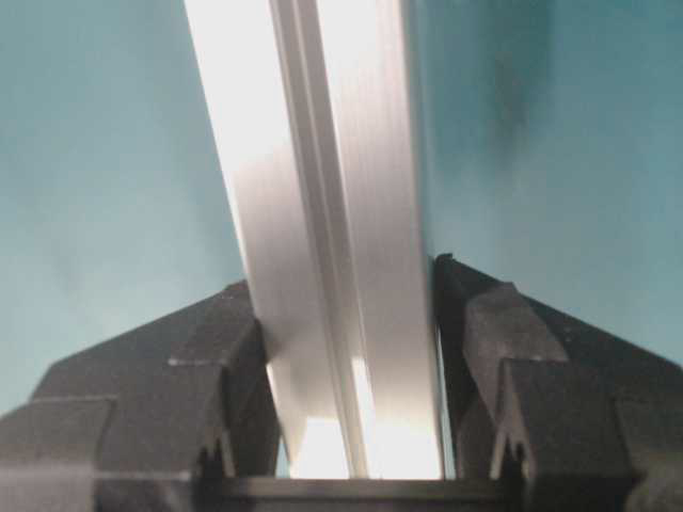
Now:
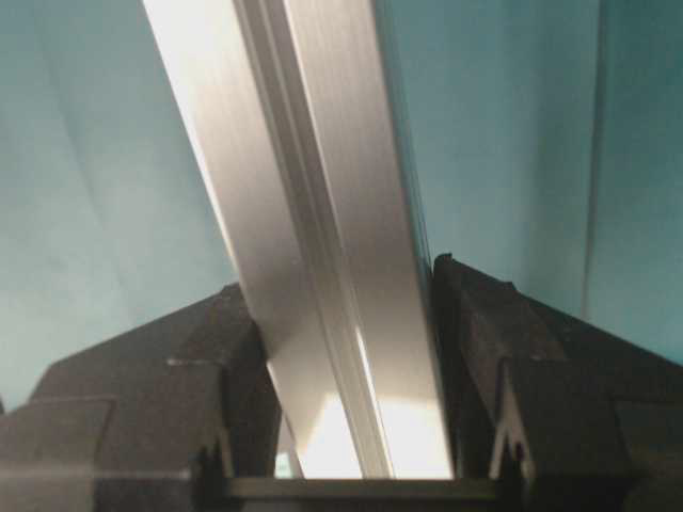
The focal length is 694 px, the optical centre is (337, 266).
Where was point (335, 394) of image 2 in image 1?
moved
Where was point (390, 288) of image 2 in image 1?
moved
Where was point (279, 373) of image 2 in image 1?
moved
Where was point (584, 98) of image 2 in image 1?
out of view
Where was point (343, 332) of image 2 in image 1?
moved
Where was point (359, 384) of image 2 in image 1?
moved
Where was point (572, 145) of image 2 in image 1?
out of view
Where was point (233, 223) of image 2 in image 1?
moved
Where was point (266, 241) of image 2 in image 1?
moved
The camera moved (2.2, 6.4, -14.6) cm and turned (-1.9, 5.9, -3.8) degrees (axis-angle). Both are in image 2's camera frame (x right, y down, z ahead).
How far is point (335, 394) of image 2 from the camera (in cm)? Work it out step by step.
Same point in image 1: it moved, so can't triangulate
Depth by eye ≈ 12.1 cm
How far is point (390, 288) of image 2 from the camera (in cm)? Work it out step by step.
Same point in image 1: it moved, so can't triangulate
Depth by eye ≈ 11.1 cm
